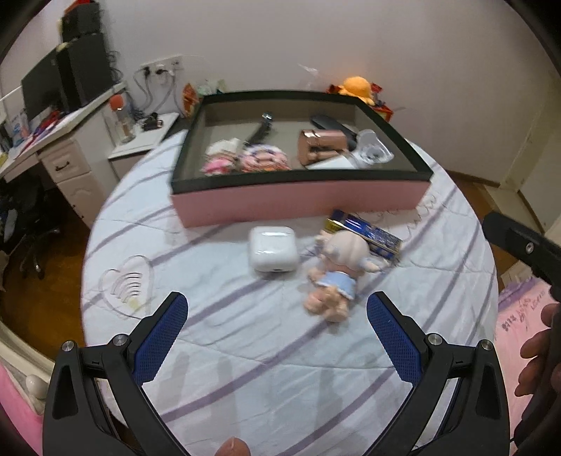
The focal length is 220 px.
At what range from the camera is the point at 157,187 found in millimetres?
236

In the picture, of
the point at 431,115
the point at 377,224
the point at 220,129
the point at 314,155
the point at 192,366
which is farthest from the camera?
the point at 431,115

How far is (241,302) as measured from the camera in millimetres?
162

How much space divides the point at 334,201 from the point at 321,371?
155mm

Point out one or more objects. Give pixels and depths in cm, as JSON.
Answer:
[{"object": "pale blue outfit", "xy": [339, 284], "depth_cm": 15.4}, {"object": "glossy white rounded earbud case", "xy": [274, 248], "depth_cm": 17.4}]

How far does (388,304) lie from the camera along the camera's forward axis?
9.0cm

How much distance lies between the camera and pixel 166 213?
21.2cm

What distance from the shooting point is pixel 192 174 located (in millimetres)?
238

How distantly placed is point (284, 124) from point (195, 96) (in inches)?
33.48

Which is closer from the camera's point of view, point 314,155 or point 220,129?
point 314,155

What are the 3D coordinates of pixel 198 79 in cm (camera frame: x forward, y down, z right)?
(88.5, -79.0, -42.9)

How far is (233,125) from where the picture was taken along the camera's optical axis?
33.0 centimetres

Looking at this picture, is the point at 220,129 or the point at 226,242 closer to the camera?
the point at 226,242

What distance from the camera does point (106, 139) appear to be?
2.406 ft

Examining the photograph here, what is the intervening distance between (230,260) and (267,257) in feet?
0.123

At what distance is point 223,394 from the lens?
0.116 meters

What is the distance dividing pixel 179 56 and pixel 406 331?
1284 millimetres

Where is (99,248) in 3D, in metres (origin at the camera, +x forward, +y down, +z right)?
(0.178, 0.021, -0.200)
